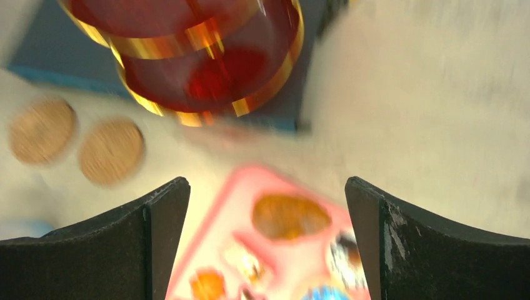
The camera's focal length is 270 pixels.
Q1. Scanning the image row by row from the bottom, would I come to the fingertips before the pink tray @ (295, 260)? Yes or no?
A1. no

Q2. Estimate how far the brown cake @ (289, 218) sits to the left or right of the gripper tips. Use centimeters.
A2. right by 2.6 centimeters

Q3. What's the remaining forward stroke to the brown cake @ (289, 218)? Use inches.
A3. 2.6 inches

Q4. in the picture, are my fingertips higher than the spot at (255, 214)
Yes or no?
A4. yes

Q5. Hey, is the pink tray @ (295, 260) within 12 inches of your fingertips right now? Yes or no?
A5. yes

